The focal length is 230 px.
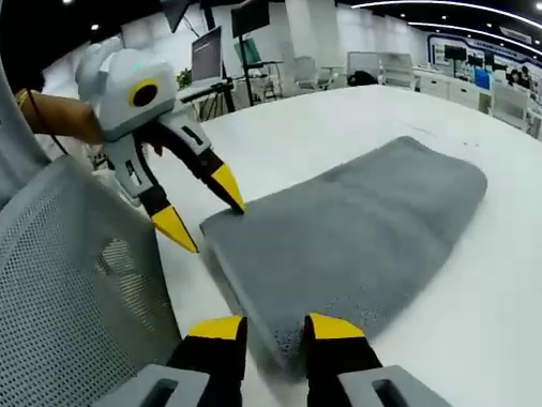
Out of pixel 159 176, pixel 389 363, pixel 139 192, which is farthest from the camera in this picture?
pixel 159 176

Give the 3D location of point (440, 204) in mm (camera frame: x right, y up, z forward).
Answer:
(187, 2, 200)

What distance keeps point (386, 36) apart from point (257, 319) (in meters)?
6.88

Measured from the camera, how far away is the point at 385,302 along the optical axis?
0.441ft

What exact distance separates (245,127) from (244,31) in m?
1.76

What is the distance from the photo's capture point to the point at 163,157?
524 mm

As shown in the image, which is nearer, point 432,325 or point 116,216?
point 432,325

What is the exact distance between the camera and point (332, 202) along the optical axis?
0.23m

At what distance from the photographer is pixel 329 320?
0.312 feet

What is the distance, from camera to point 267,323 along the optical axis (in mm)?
136

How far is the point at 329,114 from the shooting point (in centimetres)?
58.6

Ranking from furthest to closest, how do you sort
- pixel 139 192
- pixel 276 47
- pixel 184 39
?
pixel 276 47 → pixel 184 39 → pixel 139 192

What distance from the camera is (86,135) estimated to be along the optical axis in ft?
0.58

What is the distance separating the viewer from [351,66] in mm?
2473

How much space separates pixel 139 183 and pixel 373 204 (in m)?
0.23

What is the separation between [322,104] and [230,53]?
450.8 centimetres

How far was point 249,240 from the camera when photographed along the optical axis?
0.20m

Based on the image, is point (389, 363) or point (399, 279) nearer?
point (389, 363)

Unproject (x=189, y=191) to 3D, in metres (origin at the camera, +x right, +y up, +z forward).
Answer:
(-0.131, 0.021, 0.349)

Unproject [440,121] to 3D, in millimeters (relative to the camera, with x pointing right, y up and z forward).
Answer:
(480, 240, 481)

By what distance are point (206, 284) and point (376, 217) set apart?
0.17 metres

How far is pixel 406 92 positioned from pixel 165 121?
3.557 ft

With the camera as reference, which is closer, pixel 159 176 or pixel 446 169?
pixel 446 169
